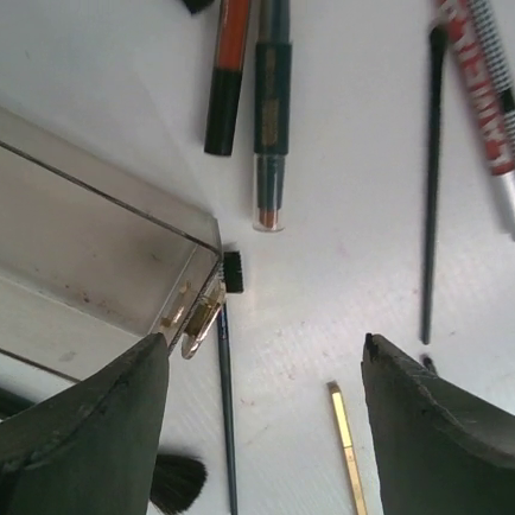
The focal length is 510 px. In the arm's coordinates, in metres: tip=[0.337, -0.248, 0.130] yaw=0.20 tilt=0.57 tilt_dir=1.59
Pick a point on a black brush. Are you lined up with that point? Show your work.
Black brush: at (177, 475)
Where the gripper would land: (240, 243)
Error right in the picture ~ -0.041 m
Error up in the picture ~ -0.137 m
Picture right, in the arm's axes = (cos(yaw), sin(yaw)) = (cos(0.20), sin(0.20)) = (0.980, 0.199)
Picture up, in the arm's axes = (-sin(yaw), cos(yaw)) = (-0.199, 0.980)
Move = error right * picture right + error up * picture up = -0.041 * (0.980, 0.199) + (-0.137) * (-0.199, 0.980) = (-0.013, -0.142) m
New position = tip + move = (0.337, -0.248) + (-0.013, -0.142) = (0.324, -0.390) m
Length of the move = sqrt((-0.013)**2 + (-0.142)**2) = 0.143 m
Lined up (within 0.02 m)? 0.143 >= 0.02, so no
